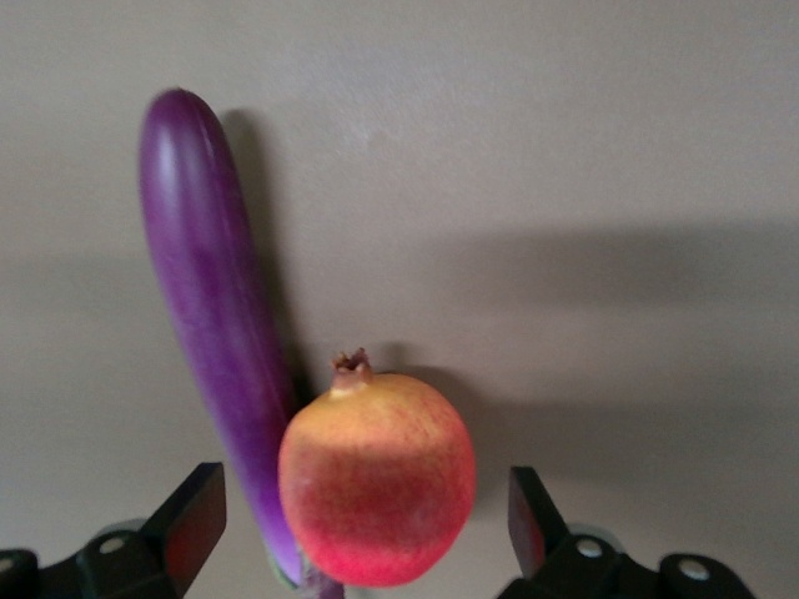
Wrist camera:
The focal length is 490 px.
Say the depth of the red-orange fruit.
The camera is 6 in from the red-orange fruit.
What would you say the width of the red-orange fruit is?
About 3 in across.
